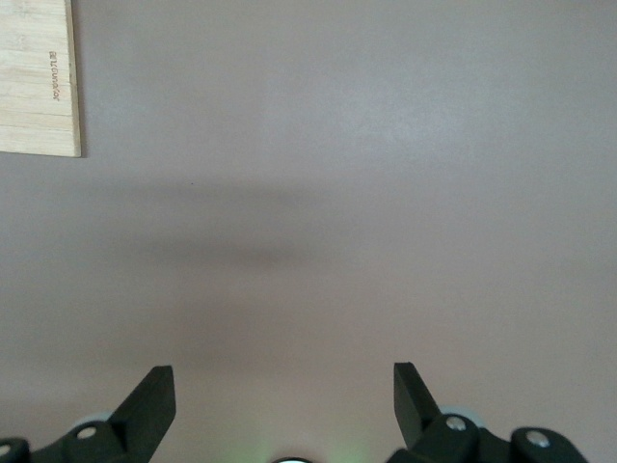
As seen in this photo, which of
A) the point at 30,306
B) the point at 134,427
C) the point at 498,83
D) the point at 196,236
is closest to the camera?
the point at 134,427

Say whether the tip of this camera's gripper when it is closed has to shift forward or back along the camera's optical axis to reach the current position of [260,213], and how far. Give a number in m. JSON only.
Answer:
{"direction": "forward", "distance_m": 0.446}

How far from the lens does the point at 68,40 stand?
1.815ft

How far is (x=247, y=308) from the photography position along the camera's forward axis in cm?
64.8

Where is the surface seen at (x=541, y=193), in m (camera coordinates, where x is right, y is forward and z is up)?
(0.360, 0.578, 0.062)

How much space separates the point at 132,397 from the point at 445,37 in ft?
1.940

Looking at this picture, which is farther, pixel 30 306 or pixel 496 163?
pixel 30 306

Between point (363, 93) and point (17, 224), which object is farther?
point (17, 224)

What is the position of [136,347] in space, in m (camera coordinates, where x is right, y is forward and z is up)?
(-0.319, 0.678, -0.210)

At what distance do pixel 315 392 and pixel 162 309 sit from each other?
1.028 ft

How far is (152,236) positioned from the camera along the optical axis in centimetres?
62.8

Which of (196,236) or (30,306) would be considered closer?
(196,236)

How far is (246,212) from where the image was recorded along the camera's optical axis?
61.0cm

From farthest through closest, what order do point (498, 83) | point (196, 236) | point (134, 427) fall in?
1. point (196, 236)
2. point (498, 83)
3. point (134, 427)

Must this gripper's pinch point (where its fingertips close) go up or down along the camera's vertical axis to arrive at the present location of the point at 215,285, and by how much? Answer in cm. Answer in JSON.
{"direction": "down", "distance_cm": 3.0}

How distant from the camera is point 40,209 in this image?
0.628 meters

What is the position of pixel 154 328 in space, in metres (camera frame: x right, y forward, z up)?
(-0.280, 0.667, -0.171)

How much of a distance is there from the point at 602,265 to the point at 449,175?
29.3cm

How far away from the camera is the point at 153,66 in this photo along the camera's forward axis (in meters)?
0.566

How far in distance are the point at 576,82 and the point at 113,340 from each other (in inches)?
34.20

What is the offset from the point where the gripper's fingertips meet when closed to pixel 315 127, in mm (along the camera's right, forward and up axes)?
(18, 411, 222)

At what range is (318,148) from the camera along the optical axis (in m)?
0.581

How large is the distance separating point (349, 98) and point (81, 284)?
55.6 cm

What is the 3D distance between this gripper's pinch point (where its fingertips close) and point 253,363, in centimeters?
54.5

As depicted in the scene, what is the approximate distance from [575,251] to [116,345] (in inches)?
31.76

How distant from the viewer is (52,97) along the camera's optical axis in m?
0.572

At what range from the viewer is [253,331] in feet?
2.156
